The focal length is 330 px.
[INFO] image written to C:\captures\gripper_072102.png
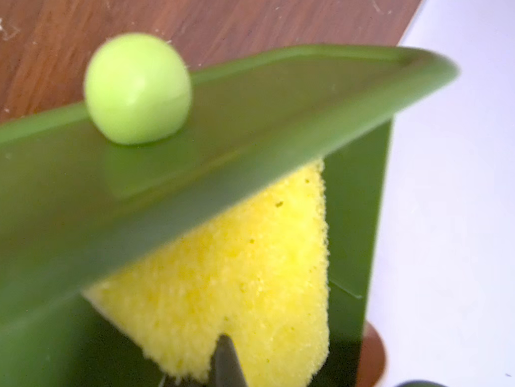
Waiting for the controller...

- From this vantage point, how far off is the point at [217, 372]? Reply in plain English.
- 73 mm, roughly.
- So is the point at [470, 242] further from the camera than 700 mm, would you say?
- nope
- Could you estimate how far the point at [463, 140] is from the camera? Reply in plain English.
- About 354 mm.
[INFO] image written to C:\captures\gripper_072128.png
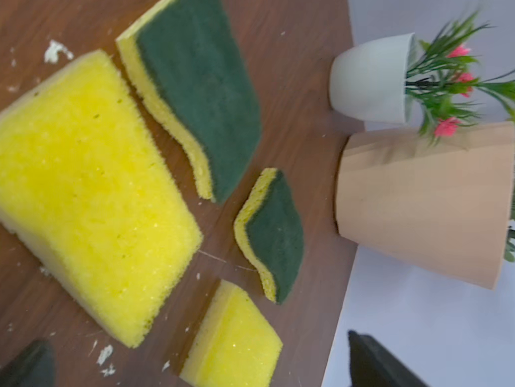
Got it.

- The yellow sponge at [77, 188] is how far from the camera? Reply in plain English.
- The yellow sponge at [77, 188] sits about 131 mm away.
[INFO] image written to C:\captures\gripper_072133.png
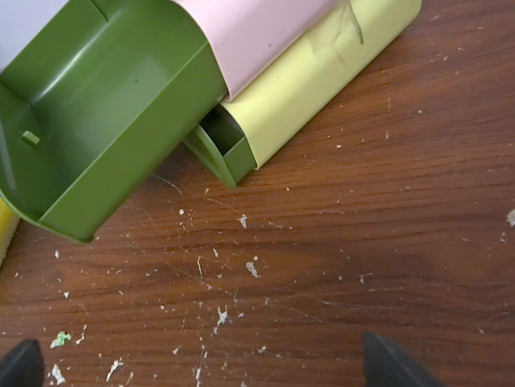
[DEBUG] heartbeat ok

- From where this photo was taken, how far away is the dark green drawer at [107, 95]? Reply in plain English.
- Roughly 268 mm from the viewpoint.
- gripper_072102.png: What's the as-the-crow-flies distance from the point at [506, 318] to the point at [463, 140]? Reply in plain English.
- The distance is about 142 mm.
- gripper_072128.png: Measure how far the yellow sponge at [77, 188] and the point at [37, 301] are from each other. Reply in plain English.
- 51 mm
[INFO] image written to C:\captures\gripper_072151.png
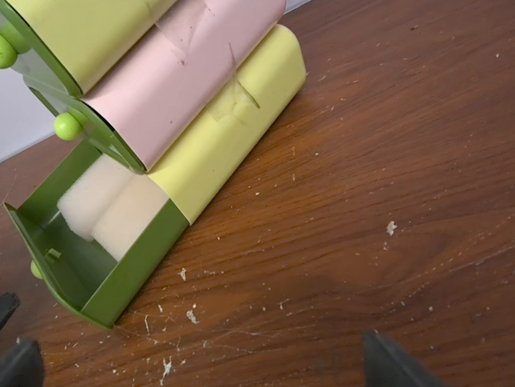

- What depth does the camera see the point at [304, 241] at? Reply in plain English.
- It's 290 mm away.
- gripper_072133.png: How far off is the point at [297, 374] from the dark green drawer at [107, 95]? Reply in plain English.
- Straight line: 241 mm.
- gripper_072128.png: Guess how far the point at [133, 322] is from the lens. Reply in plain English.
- 166 mm or so.
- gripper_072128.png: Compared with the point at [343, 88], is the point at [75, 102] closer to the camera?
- yep
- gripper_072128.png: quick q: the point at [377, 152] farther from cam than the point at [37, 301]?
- yep
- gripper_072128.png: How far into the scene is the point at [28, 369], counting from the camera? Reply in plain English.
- 79 mm or so.
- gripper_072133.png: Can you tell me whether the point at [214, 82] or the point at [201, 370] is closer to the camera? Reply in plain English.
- Closer: the point at [214, 82]
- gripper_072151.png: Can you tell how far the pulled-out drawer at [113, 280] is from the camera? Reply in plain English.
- 261 mm, roughly.
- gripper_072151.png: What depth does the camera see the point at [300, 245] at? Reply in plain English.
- It's 288 mm away.
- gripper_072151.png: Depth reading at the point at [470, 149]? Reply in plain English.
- Depth: 299 mm.
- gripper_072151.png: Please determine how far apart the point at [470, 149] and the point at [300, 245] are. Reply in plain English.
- Somewhere around 148 mm.
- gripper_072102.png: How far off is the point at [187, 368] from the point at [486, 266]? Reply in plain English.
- I'd say 327 mm.
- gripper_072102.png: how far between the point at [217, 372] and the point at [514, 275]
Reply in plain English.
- roughly 332 mm
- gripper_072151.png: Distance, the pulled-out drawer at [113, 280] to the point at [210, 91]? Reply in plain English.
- Somewhere around 168 mm.
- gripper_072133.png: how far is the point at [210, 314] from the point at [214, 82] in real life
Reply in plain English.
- The distance is about 153 mm.
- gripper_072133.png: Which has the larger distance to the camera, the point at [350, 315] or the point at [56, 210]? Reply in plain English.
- The point at [350, 315], it's more distant.
